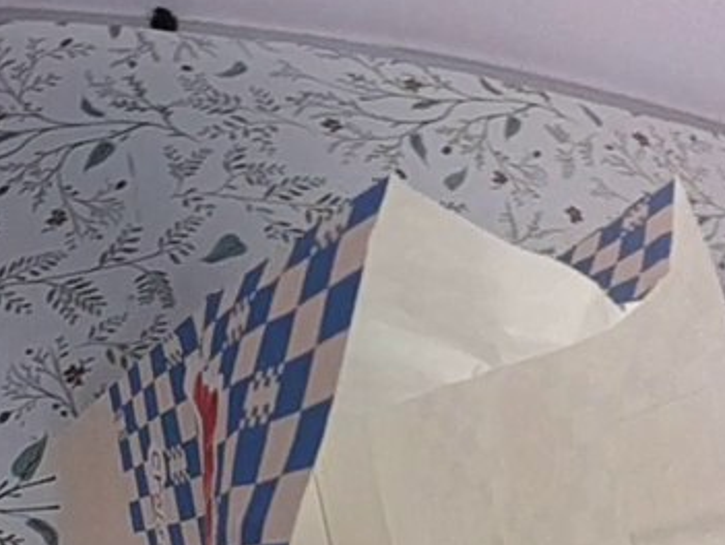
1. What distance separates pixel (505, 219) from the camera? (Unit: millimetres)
Its depth is about 549 millimetres.
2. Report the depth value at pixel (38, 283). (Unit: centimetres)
I'd estimate 41.9 centimetres.
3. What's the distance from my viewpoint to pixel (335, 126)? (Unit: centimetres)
Pixel (335, 126) sits about 54.5 centimetres away.
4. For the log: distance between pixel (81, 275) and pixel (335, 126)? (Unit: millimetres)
roughly 229 millimetres
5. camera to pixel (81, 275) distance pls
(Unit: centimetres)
That's 43.0 centimetres.
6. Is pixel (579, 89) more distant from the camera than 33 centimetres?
Yes
